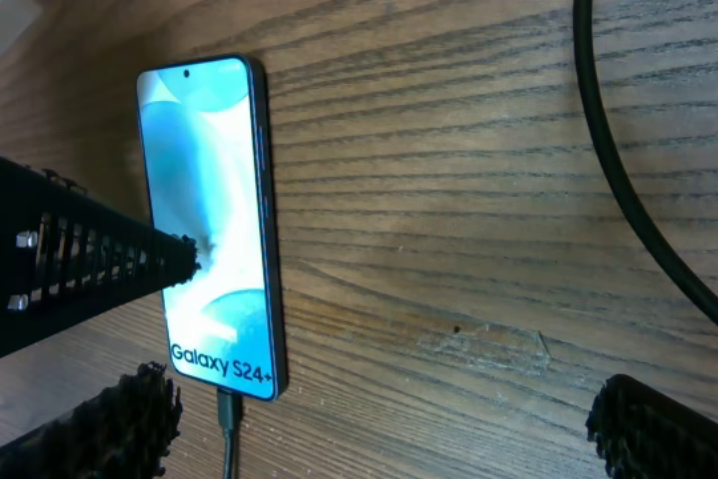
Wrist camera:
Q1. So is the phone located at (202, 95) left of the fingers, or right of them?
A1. left

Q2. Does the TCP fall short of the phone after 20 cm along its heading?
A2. no

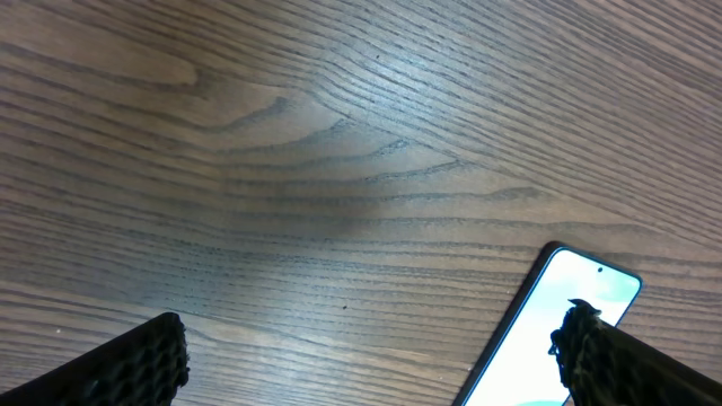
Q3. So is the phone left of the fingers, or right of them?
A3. right

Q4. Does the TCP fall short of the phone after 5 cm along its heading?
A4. yes

